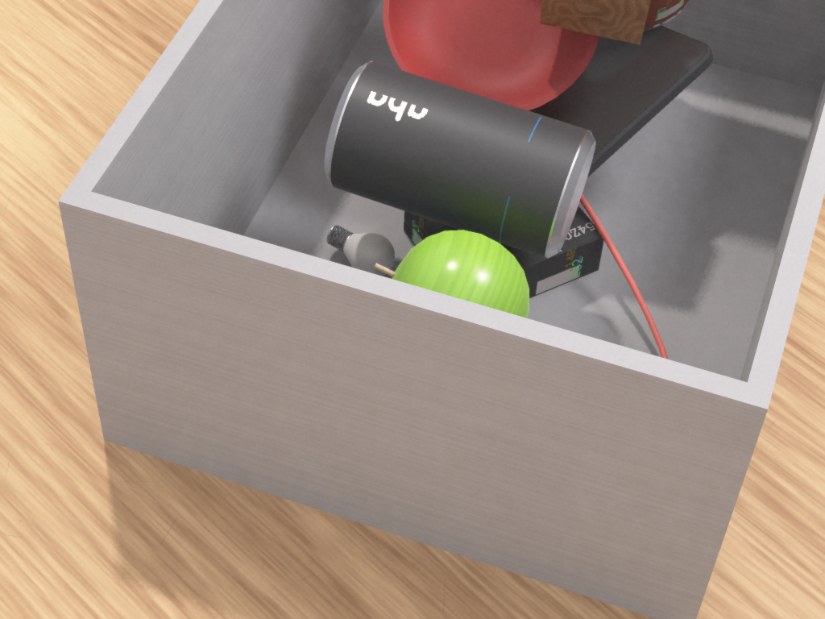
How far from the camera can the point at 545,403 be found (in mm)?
650

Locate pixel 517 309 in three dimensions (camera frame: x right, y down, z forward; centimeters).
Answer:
(4.8, 0.0, 73.1)

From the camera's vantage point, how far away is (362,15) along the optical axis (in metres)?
0.988

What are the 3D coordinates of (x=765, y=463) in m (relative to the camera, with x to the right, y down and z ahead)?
(0.177, 0.077, 0.798)

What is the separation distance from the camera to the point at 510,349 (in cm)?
63.3

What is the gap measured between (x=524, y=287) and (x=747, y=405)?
0.159 meters

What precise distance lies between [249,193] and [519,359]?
28.3cm

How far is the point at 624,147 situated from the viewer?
938mm

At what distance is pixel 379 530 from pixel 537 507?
94mm

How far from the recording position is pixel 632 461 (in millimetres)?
658

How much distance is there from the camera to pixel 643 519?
2.249 ft

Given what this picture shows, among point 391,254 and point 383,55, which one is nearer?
point 391,254

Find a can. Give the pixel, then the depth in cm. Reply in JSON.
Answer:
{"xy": [458, 158], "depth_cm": 76.0}

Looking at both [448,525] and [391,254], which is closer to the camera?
[448,525]

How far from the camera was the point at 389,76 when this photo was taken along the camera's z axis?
779 mm

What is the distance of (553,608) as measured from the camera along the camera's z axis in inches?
29.14

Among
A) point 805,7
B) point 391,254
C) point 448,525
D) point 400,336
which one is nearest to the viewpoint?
point 400,336

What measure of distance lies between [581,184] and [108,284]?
0.239m
